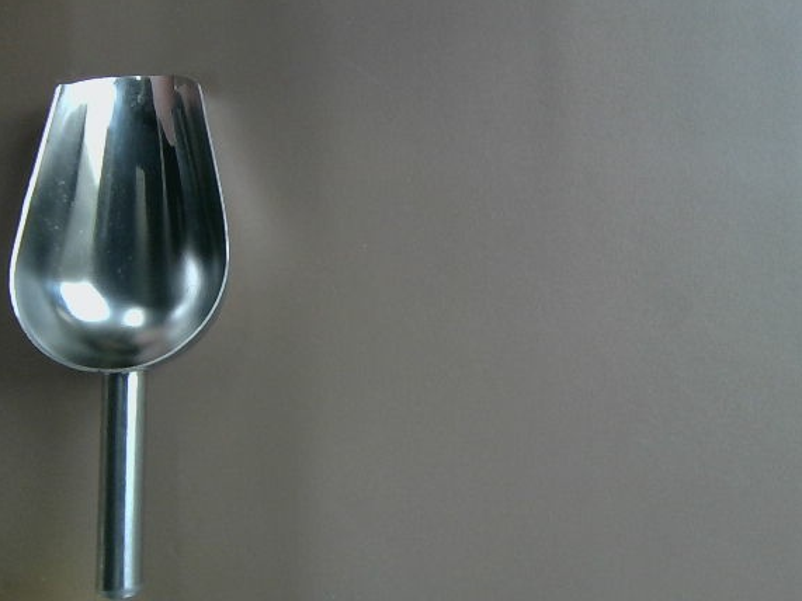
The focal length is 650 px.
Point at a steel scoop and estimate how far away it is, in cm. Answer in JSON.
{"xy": [118, 270], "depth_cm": 30.5}
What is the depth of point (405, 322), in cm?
32.8
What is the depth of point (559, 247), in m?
0.329
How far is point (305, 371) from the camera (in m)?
0.328
